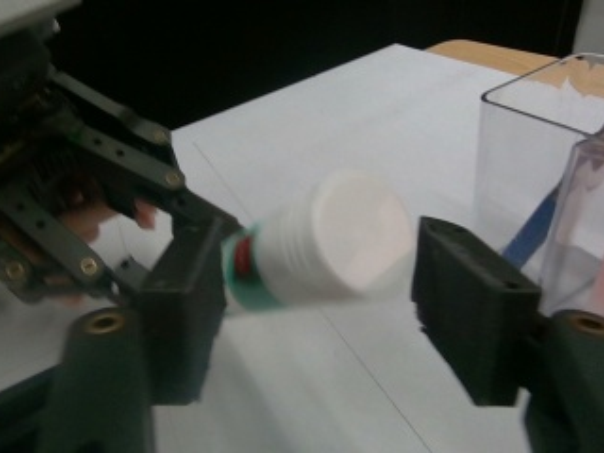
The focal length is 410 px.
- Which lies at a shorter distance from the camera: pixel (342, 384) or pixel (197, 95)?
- Pixel (342, 384)
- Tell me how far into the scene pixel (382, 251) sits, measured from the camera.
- 3.3 inches
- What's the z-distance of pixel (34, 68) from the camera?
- 5.8 inches
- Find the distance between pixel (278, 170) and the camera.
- 13.8 inches
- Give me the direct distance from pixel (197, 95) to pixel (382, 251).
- 39.2 inches
